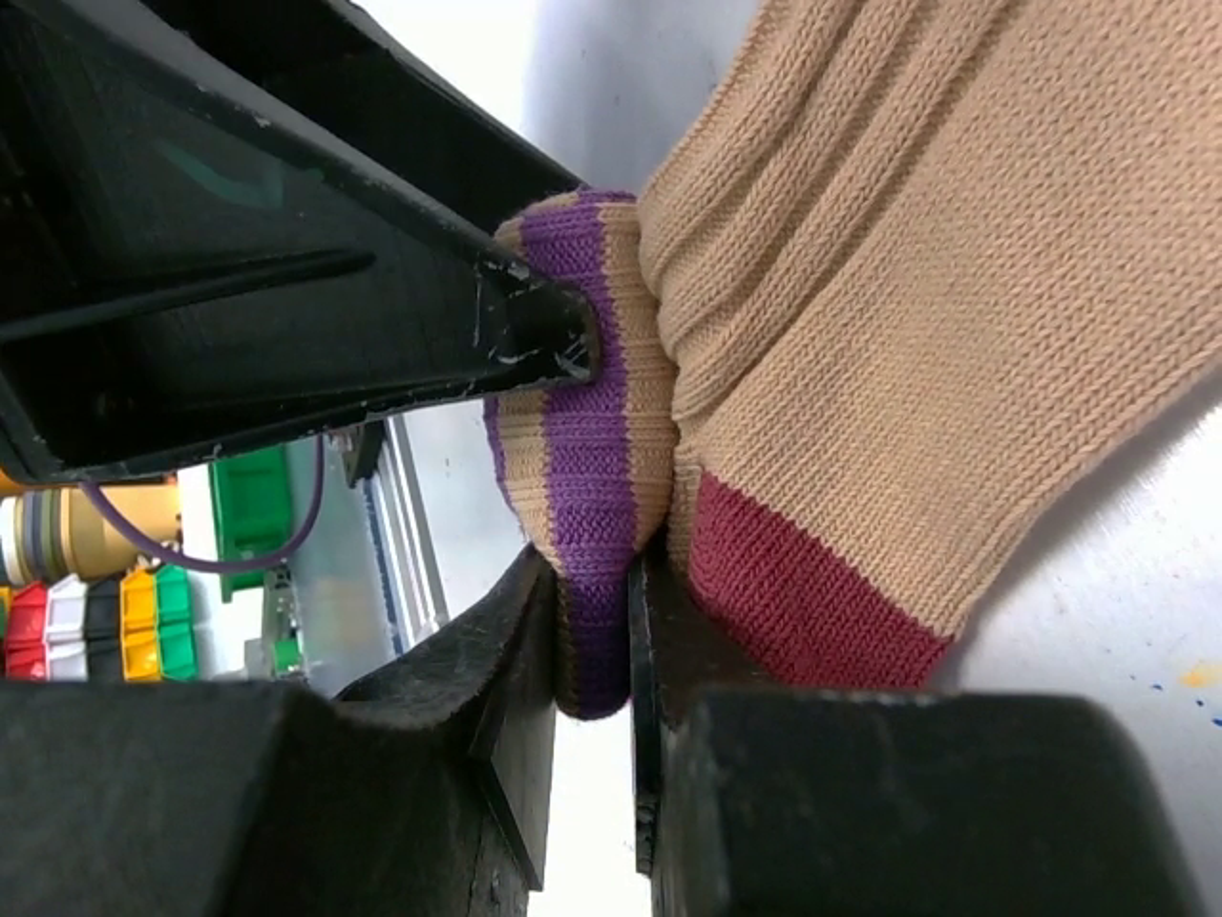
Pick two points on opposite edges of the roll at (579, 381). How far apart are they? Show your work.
True size: about 8.5 cm
Endpoints: (579, 190), (579, 717)
Apparent size = 717 - 190 = 527 px
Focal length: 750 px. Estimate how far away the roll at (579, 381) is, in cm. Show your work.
Distance = focal length * true size / apparent size = 750 * 8.5 / 527 = 12.1 cm
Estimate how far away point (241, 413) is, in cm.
11.3
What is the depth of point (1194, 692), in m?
0.076
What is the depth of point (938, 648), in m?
0.097
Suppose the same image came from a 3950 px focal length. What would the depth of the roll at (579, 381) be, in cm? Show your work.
Distance = focal length * true size / apparent size = 3950 * 8.5 / 527 = 63.7 cm
